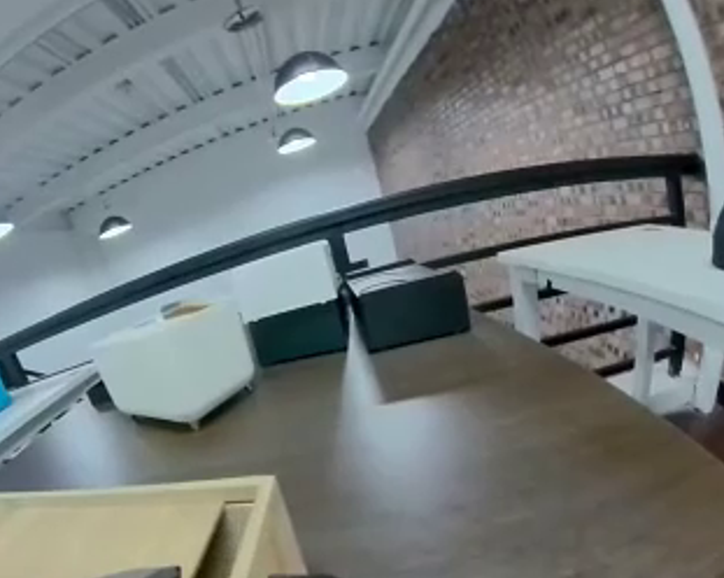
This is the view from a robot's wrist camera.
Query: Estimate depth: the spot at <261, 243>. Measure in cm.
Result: Somewhere near 113.4 cm.
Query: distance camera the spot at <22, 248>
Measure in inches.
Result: Looks like 155.3 in.
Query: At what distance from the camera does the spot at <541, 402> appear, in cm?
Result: Approximately 31.0 cm.
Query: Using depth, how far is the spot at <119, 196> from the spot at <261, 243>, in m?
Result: approx 6.029 m
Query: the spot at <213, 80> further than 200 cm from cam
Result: Yes
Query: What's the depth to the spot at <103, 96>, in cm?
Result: 304.9 cm or so.
